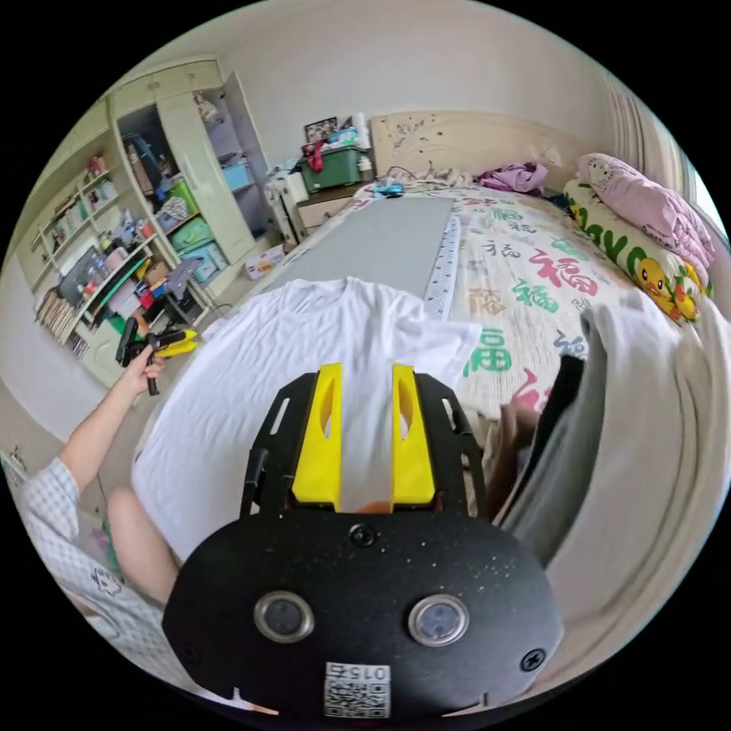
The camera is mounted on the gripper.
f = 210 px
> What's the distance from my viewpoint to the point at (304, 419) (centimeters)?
8.3cm
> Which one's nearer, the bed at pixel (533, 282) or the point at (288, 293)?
the bed at pixel (533, 282)
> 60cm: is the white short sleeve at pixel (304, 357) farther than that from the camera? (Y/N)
N
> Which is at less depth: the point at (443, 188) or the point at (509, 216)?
the point at (509, 216)
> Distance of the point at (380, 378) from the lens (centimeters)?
33.3cm
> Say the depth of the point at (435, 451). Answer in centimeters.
7.1cm
